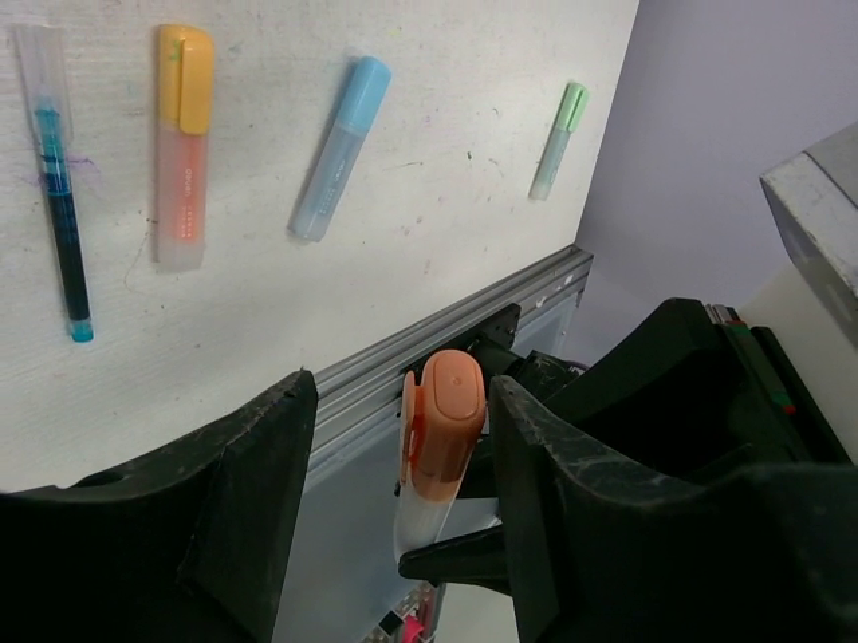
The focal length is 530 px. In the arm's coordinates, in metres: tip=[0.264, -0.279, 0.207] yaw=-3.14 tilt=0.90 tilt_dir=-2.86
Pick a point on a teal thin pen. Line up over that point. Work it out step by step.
Teal thin pen: at (40, 43)
Spot straight below the gripper: (98, 200)
Gap right in the image ≈ 0.002 m
Gap up in the image ≈ 0.066 m
Image right, in the arm's axes = (cos(yaw), sin(yaw)) = (cos(-3.14), sin(-3.14)) = (-1.000, -0.002)
Image up, in the arm's axes = (-sin(yaw), cos(yaw)) = (0.002, -1.000)
Move = gap right × image right + gap up × image up = 0.002 × (-1.000, -0.002) + 0.066 × (0.002, -1.000) = (-0.002, -0.066) m
Target = tip + move = (0.264, -0.279) + (-0.002, -0.066) = (0.262, -0.345) m
Length of the move = √((-0.002)² + (-0.066)²) = 0.066 m
Already lined up (within 0.02 m)? 0.066 ≥ 0.02, so no
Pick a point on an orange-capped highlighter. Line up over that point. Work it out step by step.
Orange-capped highlighter: at (443, 409)
Spot straight below the gripper: (98, 200)
Gap right in the image ≈ -0.012 m, ignoring height (the point only appears right of the landing spot because of the viewpoint)
Gap up in the image ≈ 0.016 m, ignoring height (the point only appears below the landing spot because of the viewpoint)
Image right, in the arm's axes = (cos(yaw), sin(yaw)) = (cos(-3.14), sin(-3.14)) = (-1.000, -0.002)
Image up, in the arm's axes = (-sin(yaw), cos(yaw)) = (0.002, -1.000)
Move = gap right × image right + gap up × image up = -0.012 × (-1.000, -0.002) + 0.016 × (0.002, -1.000) = (0.012, -0.016) m
Target = tip + move = (0.264, -0.279) + (0.012, -0.016) = (0.276, -0.295) m
Length of the move = √(0.012² + (-0.016)²) = 0.02000 m
Already lined up (within 0.02 m)? 0.02000 ≥ 0.02, so no
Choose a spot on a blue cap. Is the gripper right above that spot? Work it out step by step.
Blue cap: at (370, 77)
Spot straight below the gripper: (98, 200)
Gap right in the image ≈ 0.163 m
Gap up in the image ≈ 0.028 m
Image right, in the arm's axes = (cos(yaw), sin(yaw)) = (cos(-3.14), sin(-3.14)) = (-1.000, -0.002)
Image up, in the arm's axes = (-sin(yaw), cos(yaw)) = (0.002, -1.000)
Move = gap right × image right + gap up × image up = 0.163 × (-1.000, -0.002) + 0.028 × (0.002, -1.000) = (-0.163, -0.028) m
Target = tip + move = (0.264, -0.279) + (-0.163, -0.028) = (0.101, -0.307) m
Length of the move = √((-0.163)² + (-0.028)²) = 0.165 m
Lined up (within 0.02 m)? 0.165 ≥ 0.02, so no
